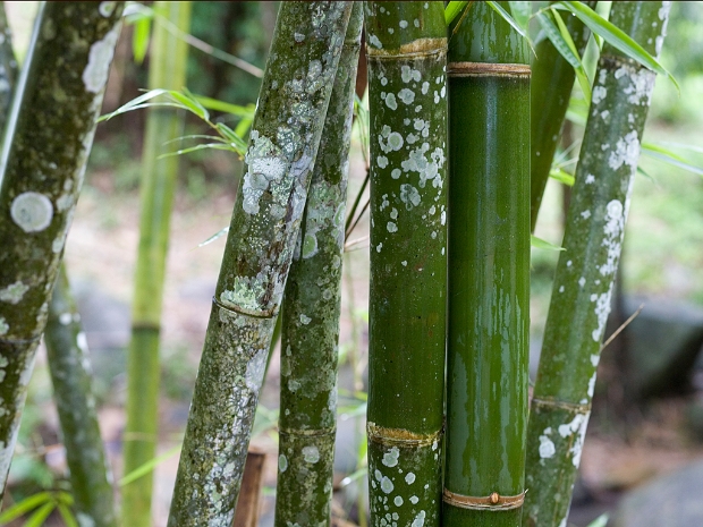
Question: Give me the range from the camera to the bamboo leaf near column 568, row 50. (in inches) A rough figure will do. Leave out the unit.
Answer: 45

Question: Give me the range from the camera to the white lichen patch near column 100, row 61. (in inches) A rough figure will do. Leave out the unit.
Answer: 35

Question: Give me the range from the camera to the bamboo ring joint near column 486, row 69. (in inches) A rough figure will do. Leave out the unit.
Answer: 43

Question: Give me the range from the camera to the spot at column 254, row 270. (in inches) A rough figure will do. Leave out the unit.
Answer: 41

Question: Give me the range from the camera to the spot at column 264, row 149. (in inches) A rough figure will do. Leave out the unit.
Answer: 41

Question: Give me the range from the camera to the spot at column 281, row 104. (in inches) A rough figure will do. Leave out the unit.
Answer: 40

